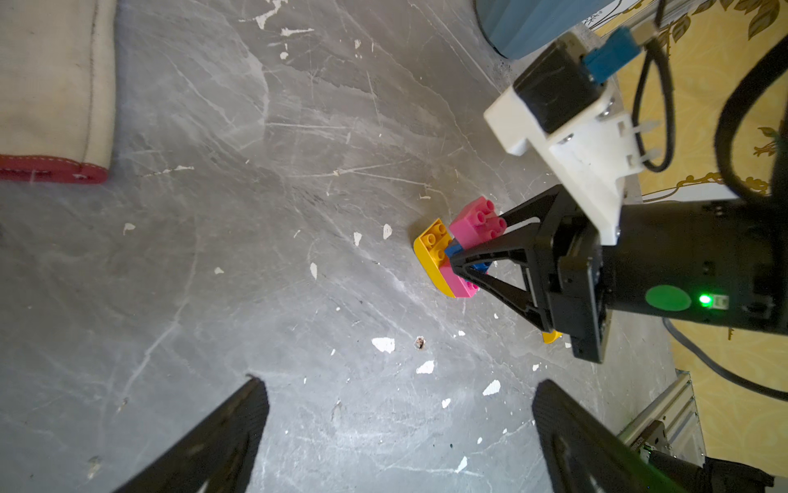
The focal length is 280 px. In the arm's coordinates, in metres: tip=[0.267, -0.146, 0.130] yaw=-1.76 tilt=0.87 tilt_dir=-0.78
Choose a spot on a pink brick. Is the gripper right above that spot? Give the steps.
Pink brick: at (463, 287)
Where the gripper would land: (302, 349)
Gap right in the picture: about 0.120 m
Gap up in the picture: about 0.041 m
Picture right, in the arm's axes = (cos(yaw), sin(yaw)) = (cos(-1.76), sin(-1.76)) = (-0.188, -0.982)
Picture up, in the arm's axes = (-sin(yaw), cos(yaw)) = (0.982, -0.188)
Move = gap right * picture right + gap up * picture up = 0.120 * (-0.188, -0.982) + 0.041 * (0.982, -0.188) = (0.018, -0.126) m
New position = tip + move = (0.267, -0.146) + (0.018, -0.126) = (0.285, -0.272) m
Distance to move = sqrt(0.018^2 + (-0.126)^2) = 0.127 m
Lined up (within 0.02 m)? 0.127 >= 0.02, so no
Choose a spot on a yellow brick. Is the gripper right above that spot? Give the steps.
Yellow brick: at (431, 248)
Where the gripper would land: (302, 349)
Gap right in the picture: about 0.099 m
Gap up in the picture: about 0.073 m
Picture right, in the arm's axes = (cos(yaw), sin(yaw)) = (cos(-1.76), sin(-1.76)) = (-0.188, -0.982)
Picture up, in the arm's axes = (-sin(yaw), cos(yaw)) = (0.982, -0.188)
Move = gap right * picture right + gap up * picture up = 0.099 * (-0.188, -0.982) + 0.073 * (0.982, -0.188) = (0.053, -0.111) m
New position = tip + move = (0.267, -0.146) + (0.053, -0.111) = (0.320, -0.257) m
Distance to move = sqrt(0.053^2 + (-0.111)^2) = 0.123 m
Lined up (within 0.02 m)? 0.123 >= 0.02, so no
